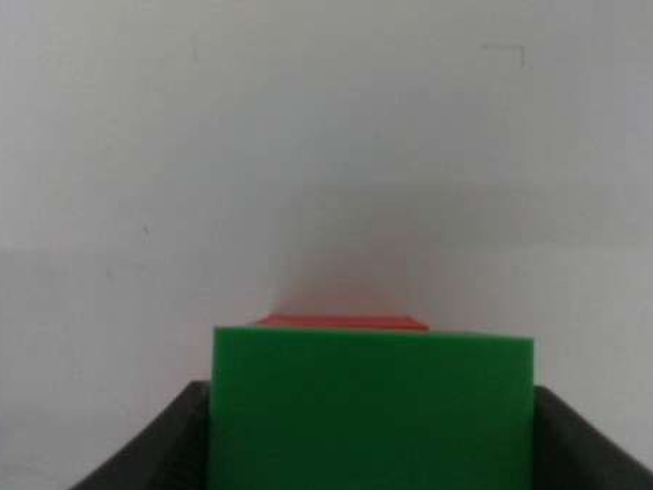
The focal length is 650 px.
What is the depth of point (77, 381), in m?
0.218
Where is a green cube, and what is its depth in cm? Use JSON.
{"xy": [372, 422], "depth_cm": 10.0}
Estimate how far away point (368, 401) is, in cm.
10.1
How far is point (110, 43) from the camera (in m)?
0.228
